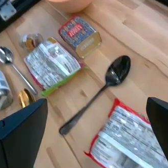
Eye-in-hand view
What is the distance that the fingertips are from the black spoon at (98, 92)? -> 23.2 cm
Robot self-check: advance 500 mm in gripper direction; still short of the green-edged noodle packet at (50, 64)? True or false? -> false
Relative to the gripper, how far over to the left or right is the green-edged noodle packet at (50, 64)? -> 8.7 cm left
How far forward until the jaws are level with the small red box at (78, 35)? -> 27.8 cm
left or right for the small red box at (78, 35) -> left
